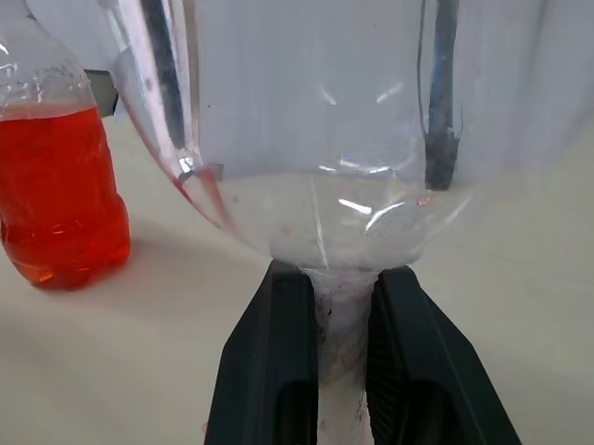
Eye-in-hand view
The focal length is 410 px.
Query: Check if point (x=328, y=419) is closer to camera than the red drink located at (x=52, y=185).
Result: Yep
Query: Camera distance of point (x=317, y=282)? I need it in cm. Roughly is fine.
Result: Approximately 7 cm
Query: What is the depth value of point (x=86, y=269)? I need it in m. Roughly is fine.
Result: Approximately 0.22 m
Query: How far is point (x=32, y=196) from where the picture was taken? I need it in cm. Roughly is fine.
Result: Approximately 20 cm
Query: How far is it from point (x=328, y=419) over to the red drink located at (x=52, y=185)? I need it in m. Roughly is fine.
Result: Approximately 0.19 m
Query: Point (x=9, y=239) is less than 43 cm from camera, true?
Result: Yep
